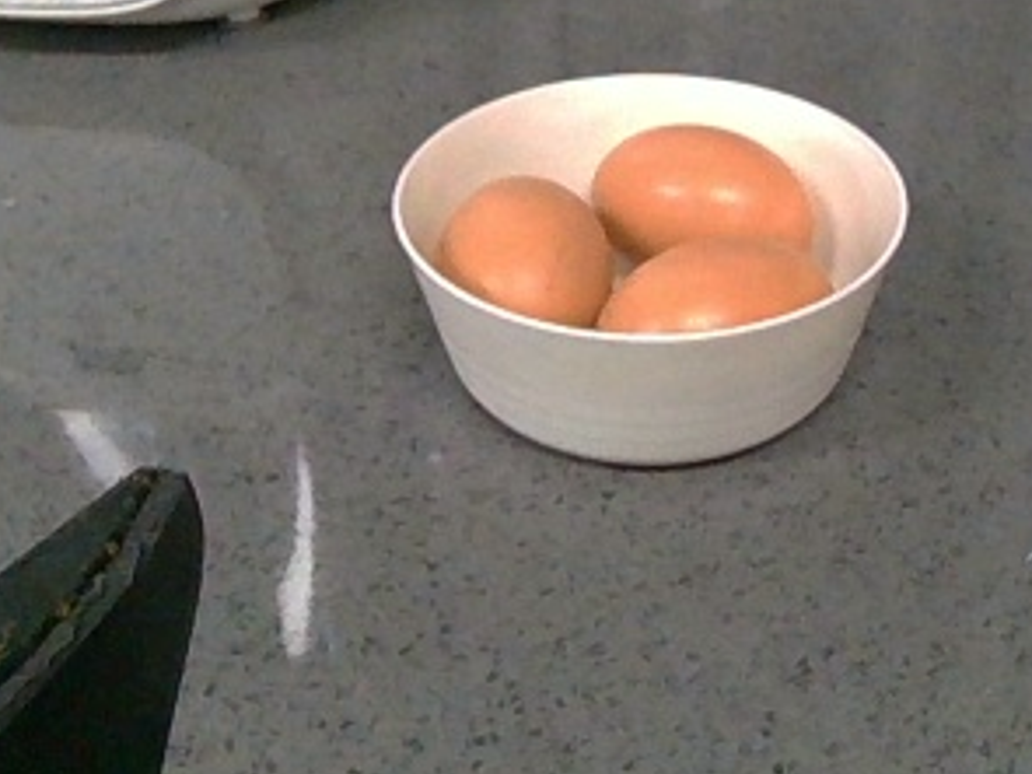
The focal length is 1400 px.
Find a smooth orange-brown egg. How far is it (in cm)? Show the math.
Pixel: (711, 281)
Opposite edges: (620, 285), (830, 285)
Apparent span = 830 - 620 = 210 px
True span ≈ 4.5 cm
Distance = focal length × true span / apparent span = 1400 × 4.5 / 210 = 30.0 cm
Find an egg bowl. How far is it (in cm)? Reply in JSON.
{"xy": [603, 397], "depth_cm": 28.5}
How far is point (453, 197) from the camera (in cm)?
33.6
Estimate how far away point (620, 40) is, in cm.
50.5
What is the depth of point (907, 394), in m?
0.329
